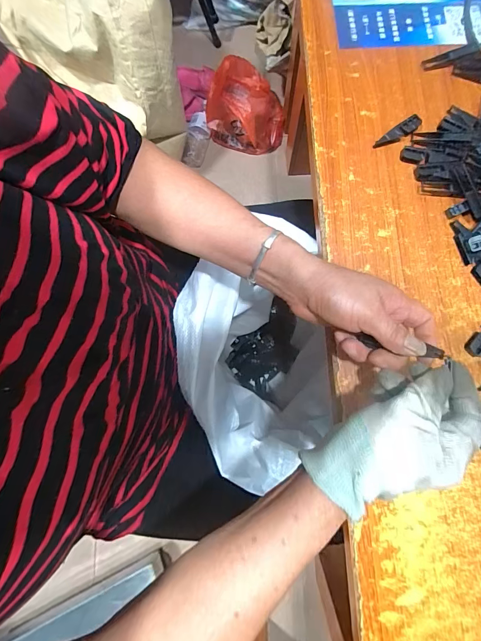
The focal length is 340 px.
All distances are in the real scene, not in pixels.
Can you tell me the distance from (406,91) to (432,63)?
0.055m

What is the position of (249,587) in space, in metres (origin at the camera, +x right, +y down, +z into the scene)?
(0.008, 0.166, 0.256)

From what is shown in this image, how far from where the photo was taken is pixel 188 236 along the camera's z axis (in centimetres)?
31.5

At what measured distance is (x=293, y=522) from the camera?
0.852ft

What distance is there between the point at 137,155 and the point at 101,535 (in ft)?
1.444

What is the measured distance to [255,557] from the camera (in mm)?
261

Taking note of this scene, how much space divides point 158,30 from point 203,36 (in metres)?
0.606

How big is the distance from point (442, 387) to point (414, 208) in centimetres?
21.7

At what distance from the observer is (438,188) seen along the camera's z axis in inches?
14.32

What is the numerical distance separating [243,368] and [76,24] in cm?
81.6

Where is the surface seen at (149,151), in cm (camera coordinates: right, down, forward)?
(-8.4, -16.1, 29.9)

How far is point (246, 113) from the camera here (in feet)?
2.786

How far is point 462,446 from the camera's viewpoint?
0.253 m

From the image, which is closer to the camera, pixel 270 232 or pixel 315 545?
pixel 315 545

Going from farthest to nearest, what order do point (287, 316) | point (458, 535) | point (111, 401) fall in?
point (287, 316) → point (458, 535) → point (111, 401)

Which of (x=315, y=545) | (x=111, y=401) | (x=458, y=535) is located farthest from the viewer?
(x=458, y=535)

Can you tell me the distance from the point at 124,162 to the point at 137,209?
1.70 inches

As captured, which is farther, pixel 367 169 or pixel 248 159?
pixel 248 159

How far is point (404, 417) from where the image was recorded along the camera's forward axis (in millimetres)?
254

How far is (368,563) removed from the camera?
35.8cm

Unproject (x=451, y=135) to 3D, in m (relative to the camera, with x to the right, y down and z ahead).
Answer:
(0.254, -0.225, 0.357)

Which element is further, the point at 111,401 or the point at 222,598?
the point at 111,401

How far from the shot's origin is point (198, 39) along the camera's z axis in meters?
0.991
